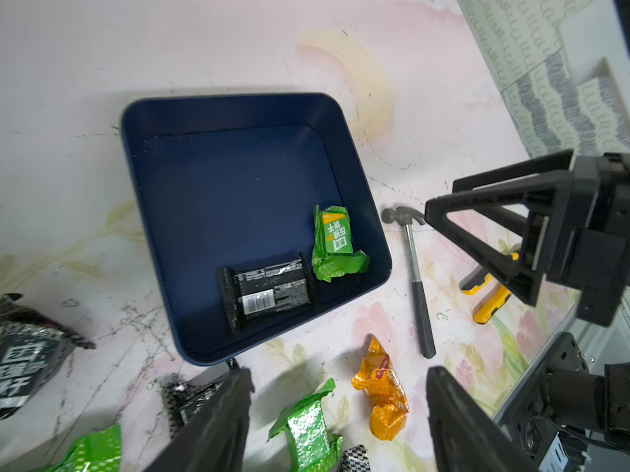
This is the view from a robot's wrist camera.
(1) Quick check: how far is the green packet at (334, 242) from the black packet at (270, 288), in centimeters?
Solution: It comes to 7.4 cm.
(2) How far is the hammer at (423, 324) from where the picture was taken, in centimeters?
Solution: 31.6 cm or so.
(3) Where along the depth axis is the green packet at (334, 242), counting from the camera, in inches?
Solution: It's about 10.9 in away.
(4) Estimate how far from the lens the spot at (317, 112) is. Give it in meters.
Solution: Maybe 0.294 m.
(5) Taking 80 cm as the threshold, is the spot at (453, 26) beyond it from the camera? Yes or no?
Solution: No.
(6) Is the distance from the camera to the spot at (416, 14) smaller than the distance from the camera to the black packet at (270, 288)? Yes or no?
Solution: No.
